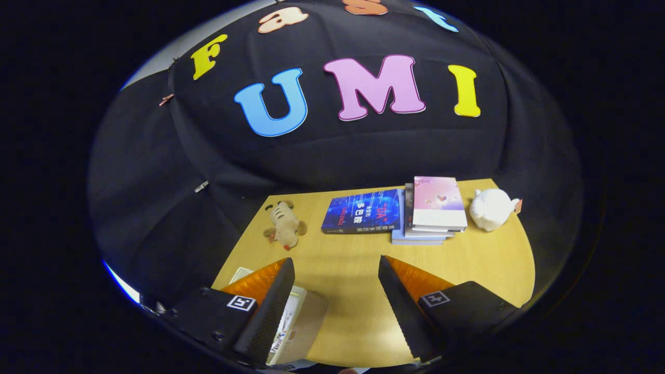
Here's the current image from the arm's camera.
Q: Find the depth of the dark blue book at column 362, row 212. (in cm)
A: 55.7 centimetres or so.
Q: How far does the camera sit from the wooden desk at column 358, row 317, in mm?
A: 311 millimetres.
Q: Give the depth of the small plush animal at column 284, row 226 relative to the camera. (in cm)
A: Estimated at 59.3 centimetres.
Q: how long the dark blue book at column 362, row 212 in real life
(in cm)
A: Estimated 26.1 centimetres.
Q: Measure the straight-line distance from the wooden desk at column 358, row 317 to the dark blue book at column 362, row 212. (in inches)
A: Straight line: 14.7 inches.
